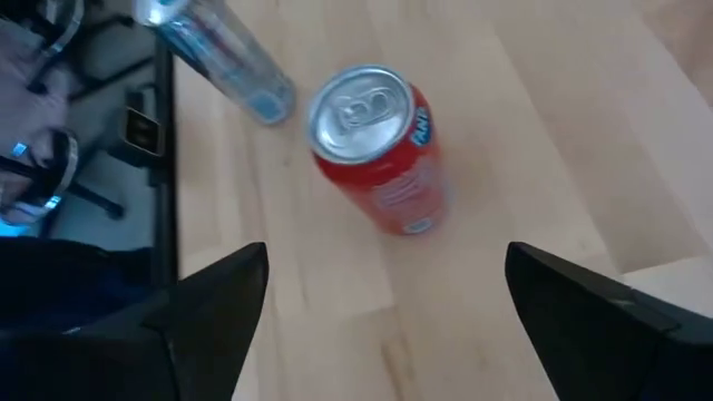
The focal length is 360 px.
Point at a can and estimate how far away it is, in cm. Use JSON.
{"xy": [379, 156], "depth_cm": 16.5}
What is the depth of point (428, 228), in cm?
26.6
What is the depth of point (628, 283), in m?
0.218
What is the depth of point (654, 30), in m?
0.260
